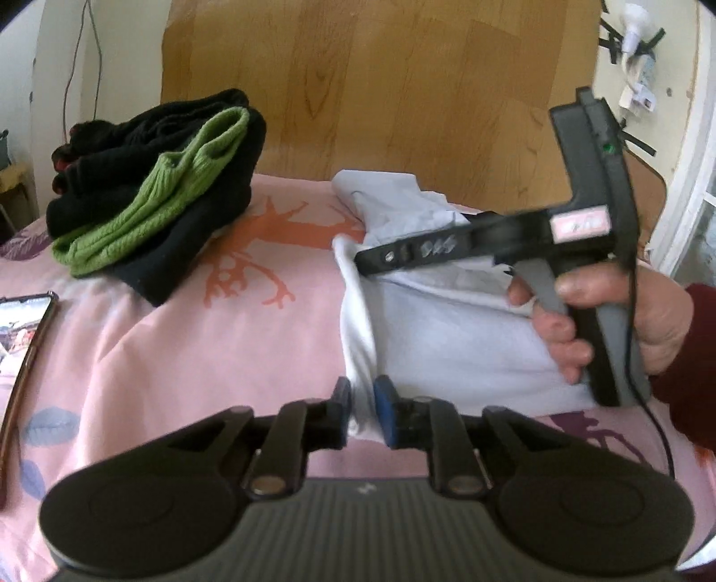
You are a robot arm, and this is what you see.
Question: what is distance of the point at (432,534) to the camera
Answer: about 1.8 inches

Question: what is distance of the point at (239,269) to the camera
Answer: about 9.3 inches

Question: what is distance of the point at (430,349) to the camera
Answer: about 7.4 inches

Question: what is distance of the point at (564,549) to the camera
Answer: about 1.4 inches

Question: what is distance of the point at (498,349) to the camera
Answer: about 7.5 inches

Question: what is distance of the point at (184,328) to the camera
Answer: about 6.9 inches

